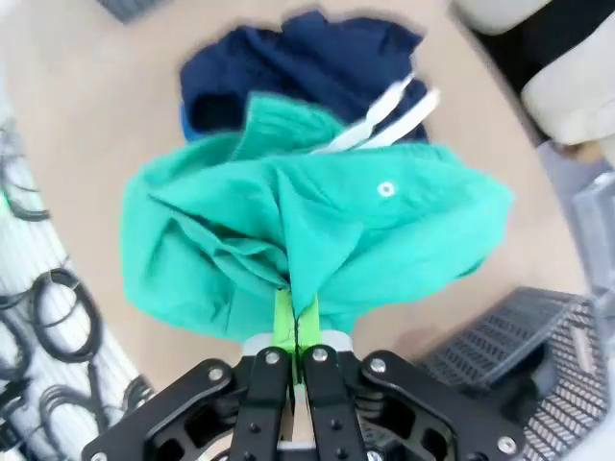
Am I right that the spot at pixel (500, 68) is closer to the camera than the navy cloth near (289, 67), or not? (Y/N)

N.

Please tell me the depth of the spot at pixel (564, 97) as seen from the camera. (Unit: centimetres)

41.5 cm.

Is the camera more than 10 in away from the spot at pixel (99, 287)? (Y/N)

Y.

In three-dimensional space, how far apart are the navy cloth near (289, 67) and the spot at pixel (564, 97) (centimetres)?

45.5 cm.

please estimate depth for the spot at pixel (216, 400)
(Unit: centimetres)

9.2 cm.

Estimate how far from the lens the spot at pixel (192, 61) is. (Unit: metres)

0.272 m.

